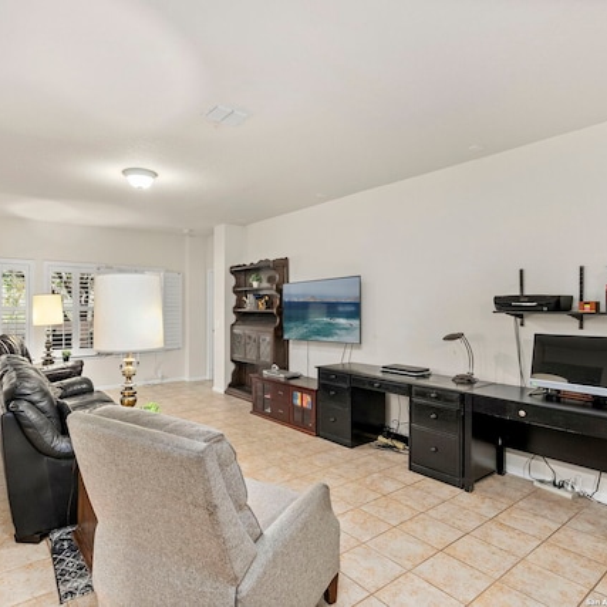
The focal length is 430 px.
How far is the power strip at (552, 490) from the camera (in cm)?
319.4
